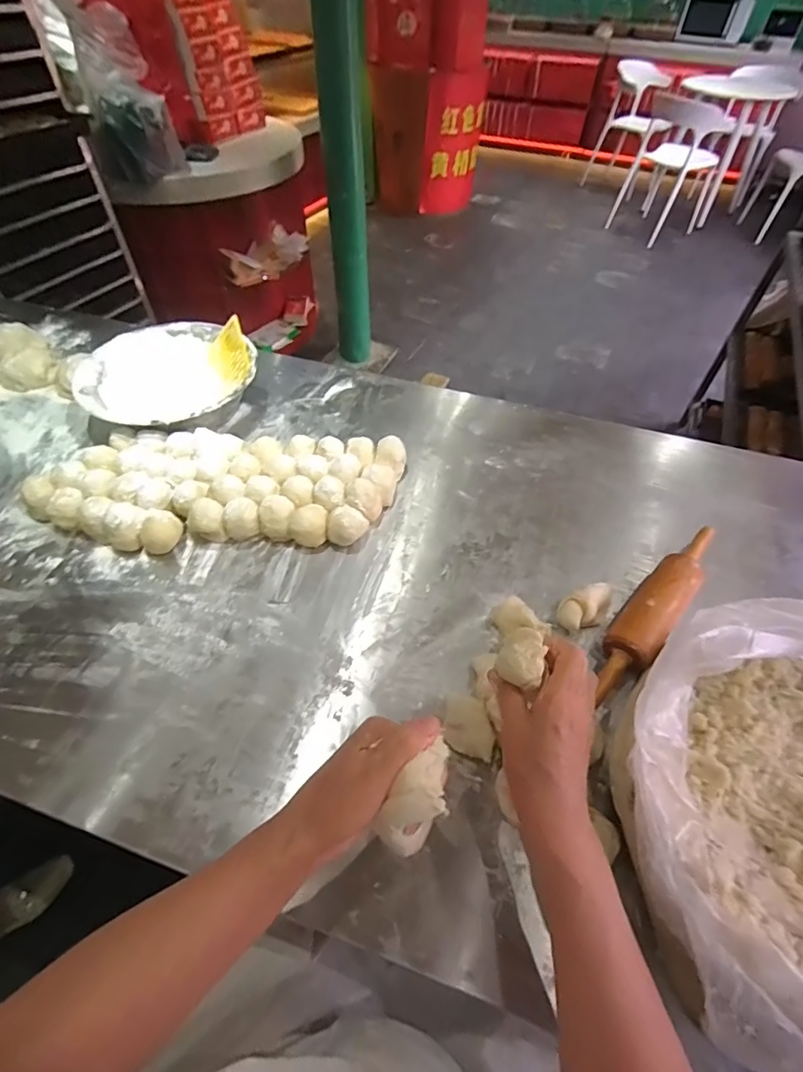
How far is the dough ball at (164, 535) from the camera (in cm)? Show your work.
Endpoints: (160, 509), (160, 556)
Real size ~ 6.2 cm
Size in the image = 556 - 509 = 47 px
Focal length ~ 480 px
Distance from the camera = focal length * real size / size in the image = 480 * 6.2 / 47 = 63.3 cm
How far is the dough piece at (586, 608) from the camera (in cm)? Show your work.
Endpoints: (554, 619), (612, 592)
Real size ~ 7.9 cm
Size in the image = sqrt((612 - 554)**2 + (619 - 592)**2) = 64 px
Distance from the camera = focal length * real size / size in the image = 480 * 7.9 / 64 = 59.2 cm
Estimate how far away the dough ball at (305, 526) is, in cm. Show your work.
Endpoints: (308, 504), (308, 548)
Real size ~ 6.1 cm
Size in the image = 548 - 504 = 44 px
Distance from the camera = focal length * real size / size in the image = 480 * 6.1 / 44 = 66.5 cm
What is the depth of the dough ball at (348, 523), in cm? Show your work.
Endpoints: (346, 504), (346, 547)
Real size ~ 5.9 cm
Size in the image = 547 - 504 = 43 px
Distance from the camera = focal length * real size / size in the image = 480 * 5.9 / 43 = 65.9 cm
